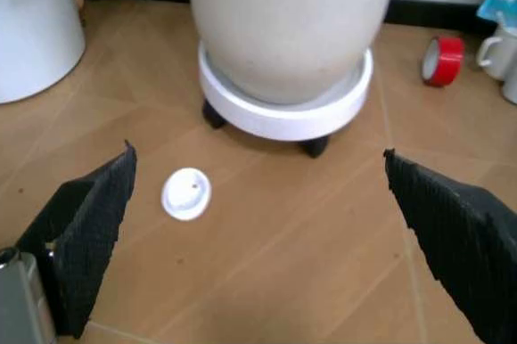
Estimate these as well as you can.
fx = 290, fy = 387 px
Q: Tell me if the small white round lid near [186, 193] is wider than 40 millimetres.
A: yes
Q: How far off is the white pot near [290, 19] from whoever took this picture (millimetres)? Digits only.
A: 441
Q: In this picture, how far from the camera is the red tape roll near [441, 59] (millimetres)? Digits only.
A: 699
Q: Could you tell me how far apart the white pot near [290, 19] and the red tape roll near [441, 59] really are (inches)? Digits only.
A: 19.7
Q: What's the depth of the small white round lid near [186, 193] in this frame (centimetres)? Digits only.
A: 57.9
